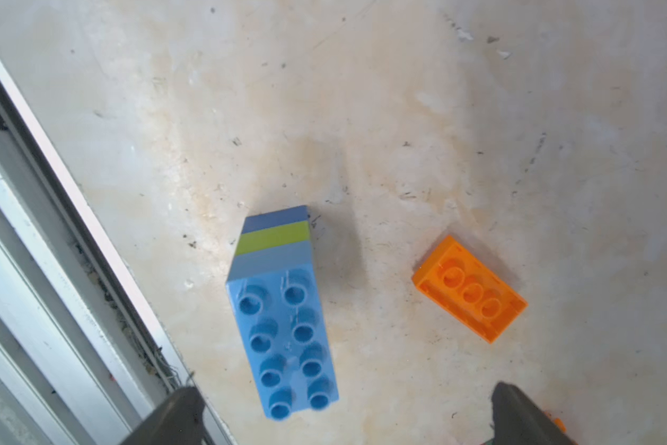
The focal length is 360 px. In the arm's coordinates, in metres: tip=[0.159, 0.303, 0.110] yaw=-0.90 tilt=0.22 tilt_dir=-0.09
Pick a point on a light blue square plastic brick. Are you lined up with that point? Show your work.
Light blue square plastic brick: at (272, 280)
Spot straight below the gripper: (321, 233)
Offset right in the image ≈ -0.023 m
Offset up in the image ≈ 0.007 m (measured in the arm's xy plane; from this camera angle, the point appears below the landing spot)
Image right, in the arm's axes = (cos(yaw), sin(yaw)) = (cos(-0.90), sin(-0.90)) = (0.622, -0.783)
Image up, in the arm's axes = (-sin(yaw), cos(yaw)) = (0.783, 0.622)
Move = offset right * image right + offset up * image up = -0.023 * (0.622, -0.783) + 0.007 * (0.783, 0.622) = (-0.009, 0.022) m
New position = tip + move = (0.159, 0.303) + (-0.009, 0.022) = (0.150, 0.325) m
Distance to move = sqrt((-0.009)^2 + 0.022^2) = 0.024 m
Lined up (within 0.02 m)? 0.024 >= 0.02, so no
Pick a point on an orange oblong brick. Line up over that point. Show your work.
Orange oblong brick: at (452, 278)
Spot straight below the gripper: (321, 233)
Offset right in the image ≈ 0.073 m
Offset up in the image ≈ -0.026 m
Image right, in the arm's axes = (cos(yaw), sin(yaw)) = (cos(-0.90), sin(-0.90)) = (0.622, -0.783)
Image up, in the arm's axes = (-sin(yaw), cos(yaw)) = (0.783, 0.622)
Move = offset right * image right + offset up * image up = 0.073 * (0.622, -0.783) + (-0.026) * (0.783, 0.622) = (0.025, -0.073) m
New position = tip + move = (0.159, 0.303) + (0.025, -0.073) = (0.184, 0.230) m
Distance to move = sqrt(0.025^2 + (-0.073)^2) = 0.077 m
Lined up before moving (within 0.02 m)? 0.077 >= 0.02, so no
